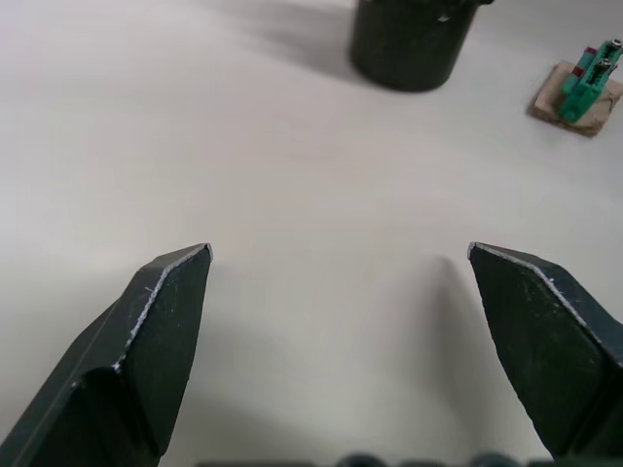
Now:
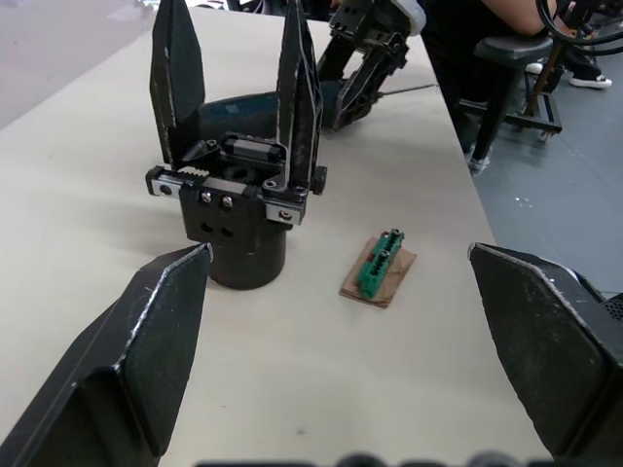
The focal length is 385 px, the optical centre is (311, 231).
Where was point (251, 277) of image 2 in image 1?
[416, 71]
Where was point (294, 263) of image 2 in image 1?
[460, 73]
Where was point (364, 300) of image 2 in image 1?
[563, 123]
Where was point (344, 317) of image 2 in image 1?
[537, 140]
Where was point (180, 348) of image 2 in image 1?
on the gripper
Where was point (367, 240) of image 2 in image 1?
[554, 63]
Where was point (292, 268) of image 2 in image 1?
[458, 78]
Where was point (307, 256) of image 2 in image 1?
[476, 68]
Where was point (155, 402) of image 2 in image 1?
on the gripper
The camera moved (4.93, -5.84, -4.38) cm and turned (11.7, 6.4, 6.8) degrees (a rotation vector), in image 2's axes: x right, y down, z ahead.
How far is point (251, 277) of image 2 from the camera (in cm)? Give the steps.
Same point in image 1: (416, 71)
Lens distortion: small
Without the rotation = (416, 71) rotated by (-11.7, -6.4, -6.8) degrees = (353, 152)
Parallax in y = 152 - 277 = -125 px
Pixels from centre = 152 - 231 = -79 px
Depth = (focal length * move down - pixels from centre * move ahead) / parallax = (385 * (-5.84) - (-79) * (-4.38)) / (-125) = (-2248.4 - 346.02) / (-125) = -2594.42 / (-125) = 20.8 cm
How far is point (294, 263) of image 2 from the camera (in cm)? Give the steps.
Same point in image 1: (460, 73)
Lens distortion: small
Without the rotation = (460, 73) rotated by (-11.7, -6.4, -6.8) degrees = (392, 150)
Parallax in y = 150 - 263 = -113 px
Pixels from centre = 150 - 231 = -81 px
Depth = (focal length * move down - pixels from centre * move ahead) / parallax = (385 * (-5.84) - (-81) * (-4.38)) / (-113) = (-2248.4 - 354.78) / (-113) = -2603.18 / (-113) = 23.0 cm
